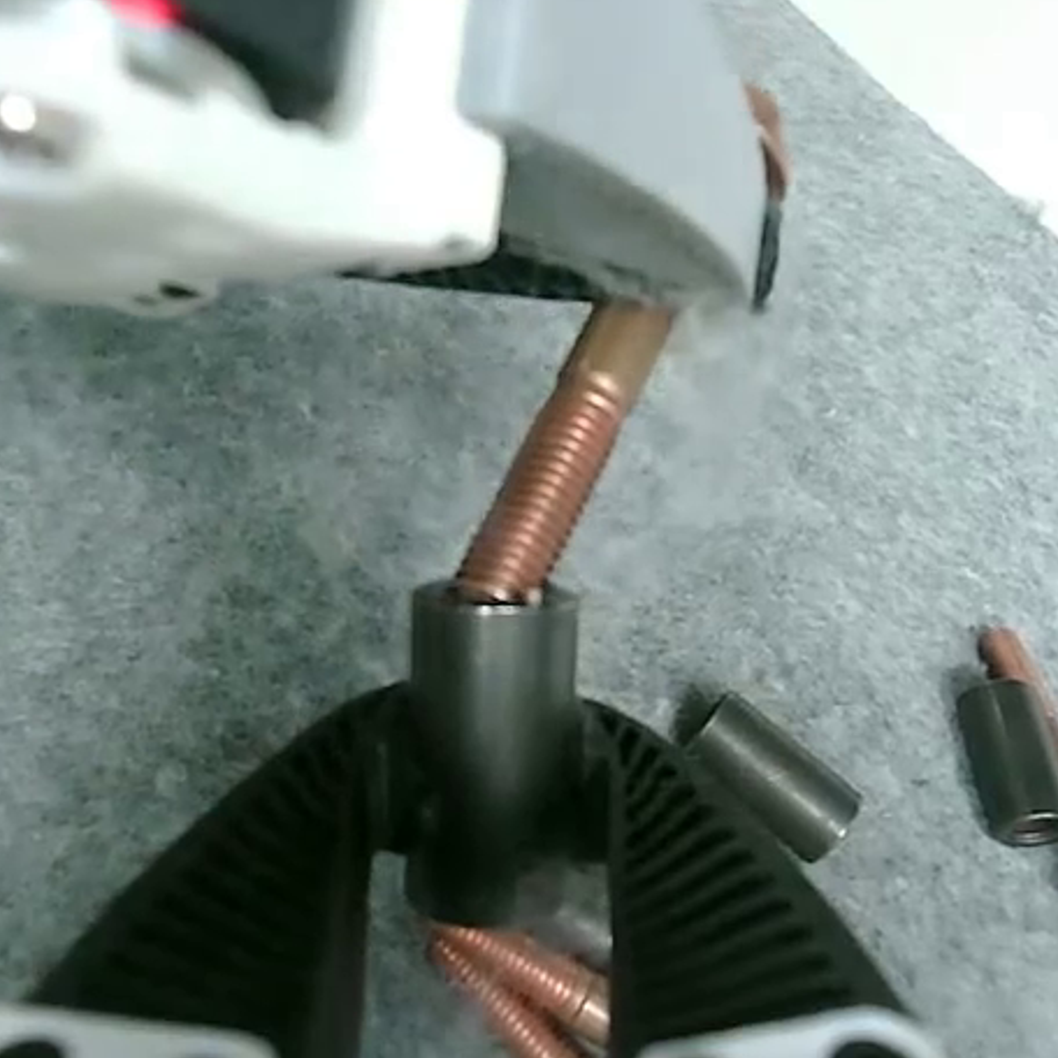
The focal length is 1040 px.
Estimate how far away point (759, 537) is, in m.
0.26
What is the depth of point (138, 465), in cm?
21.1
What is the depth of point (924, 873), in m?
0.21
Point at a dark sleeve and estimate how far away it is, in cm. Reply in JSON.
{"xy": [497, 650], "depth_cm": 11.2}
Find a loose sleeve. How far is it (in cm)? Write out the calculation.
Position in the image: (773, 773)
Opposite edges: (690, 697), (840, 836)
Size in pixels = sqrt((840 - 690)^2 + (836 - 697)^2) = 205 px
Physical size: about 4.0 cm
Distance = focal length * physical size / size in pixels = 1040 * 4.0 / 205 = 20.3 cm
